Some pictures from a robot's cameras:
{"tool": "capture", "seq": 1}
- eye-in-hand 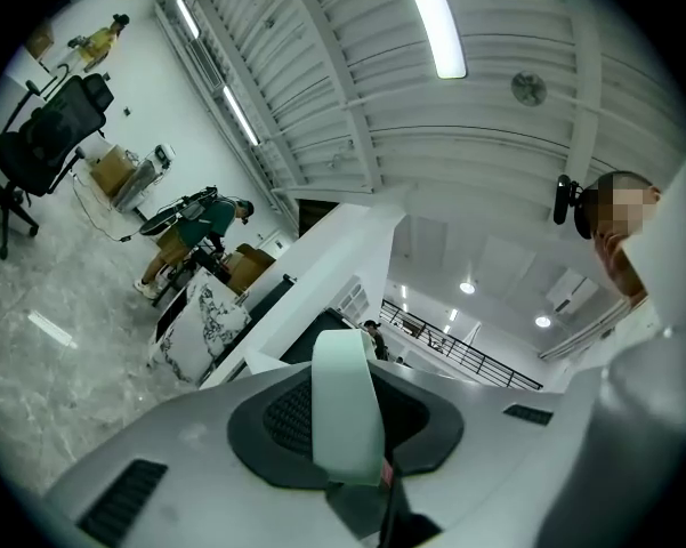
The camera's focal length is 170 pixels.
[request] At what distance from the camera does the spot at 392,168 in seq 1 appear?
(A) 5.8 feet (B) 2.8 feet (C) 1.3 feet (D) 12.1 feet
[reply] A
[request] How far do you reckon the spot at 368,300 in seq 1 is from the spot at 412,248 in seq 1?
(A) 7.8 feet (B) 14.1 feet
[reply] B
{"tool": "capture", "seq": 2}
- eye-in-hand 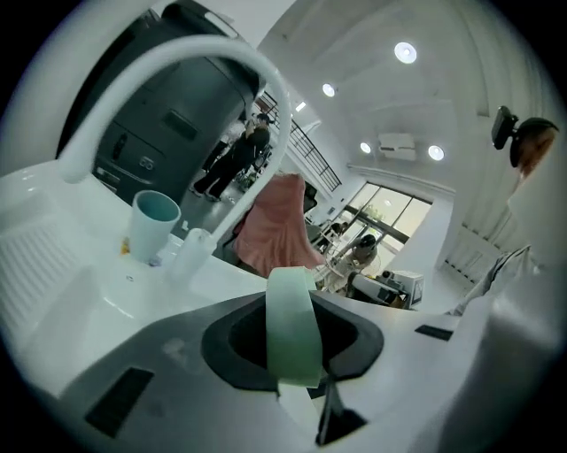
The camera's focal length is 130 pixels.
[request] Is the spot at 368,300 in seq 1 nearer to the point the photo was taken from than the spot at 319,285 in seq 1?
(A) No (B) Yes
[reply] A
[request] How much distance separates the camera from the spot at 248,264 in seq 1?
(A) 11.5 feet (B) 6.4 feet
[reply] B
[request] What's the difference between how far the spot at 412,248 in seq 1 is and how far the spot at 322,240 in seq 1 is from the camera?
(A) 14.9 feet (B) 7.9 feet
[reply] A
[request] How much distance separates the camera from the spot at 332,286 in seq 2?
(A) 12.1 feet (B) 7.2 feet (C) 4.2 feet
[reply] B
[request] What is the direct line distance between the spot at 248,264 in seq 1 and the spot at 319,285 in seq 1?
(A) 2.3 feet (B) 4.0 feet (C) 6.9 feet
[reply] B
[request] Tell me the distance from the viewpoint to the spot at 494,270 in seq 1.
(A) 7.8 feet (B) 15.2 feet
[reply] B
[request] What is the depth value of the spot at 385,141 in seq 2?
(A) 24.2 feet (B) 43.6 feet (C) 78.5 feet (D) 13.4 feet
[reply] D
